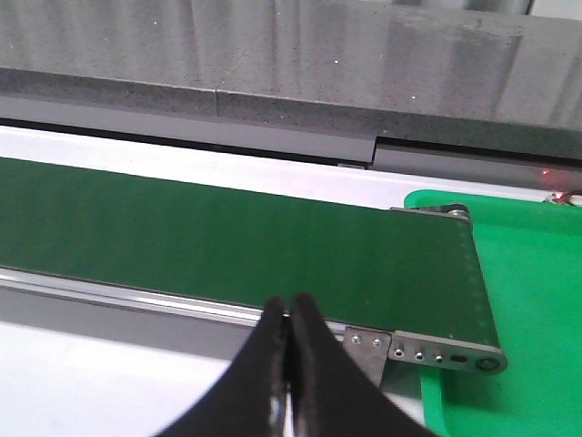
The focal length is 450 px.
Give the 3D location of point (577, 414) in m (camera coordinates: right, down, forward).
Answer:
(0.226, 0.161, 0.350)

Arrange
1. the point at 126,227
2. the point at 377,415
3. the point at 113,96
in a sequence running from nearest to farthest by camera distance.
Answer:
the point at 377,415 < the point at 126,227 < the point at 113,96

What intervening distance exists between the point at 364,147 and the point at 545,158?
23.6cm

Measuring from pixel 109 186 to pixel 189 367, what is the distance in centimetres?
20.1

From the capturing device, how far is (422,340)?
32.1 centimetres

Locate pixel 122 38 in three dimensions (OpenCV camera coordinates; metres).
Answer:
(-0.276, -0.281, 0.751)

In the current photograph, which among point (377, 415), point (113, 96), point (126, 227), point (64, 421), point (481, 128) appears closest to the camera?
point (377, 415)

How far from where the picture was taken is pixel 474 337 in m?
0.32

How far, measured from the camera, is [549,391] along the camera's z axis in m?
0.37

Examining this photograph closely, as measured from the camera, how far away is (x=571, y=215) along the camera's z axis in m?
0.52

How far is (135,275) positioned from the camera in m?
0.36

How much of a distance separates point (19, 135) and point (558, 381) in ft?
2.40

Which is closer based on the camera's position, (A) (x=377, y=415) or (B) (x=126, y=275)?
(A) (x=377, y=415)

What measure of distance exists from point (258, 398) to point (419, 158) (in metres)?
0.58

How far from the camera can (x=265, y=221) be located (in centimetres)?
42.2

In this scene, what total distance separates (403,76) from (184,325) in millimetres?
484

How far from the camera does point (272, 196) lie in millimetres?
456

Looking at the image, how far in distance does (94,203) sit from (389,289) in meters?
0.29

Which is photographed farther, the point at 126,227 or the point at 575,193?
the point at 575,193

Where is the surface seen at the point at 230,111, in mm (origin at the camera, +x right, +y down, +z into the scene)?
(-78, -130, 607)

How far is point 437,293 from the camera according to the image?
358 mm

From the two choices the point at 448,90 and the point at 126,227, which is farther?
the point at 448,90

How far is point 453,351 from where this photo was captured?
0.32 m
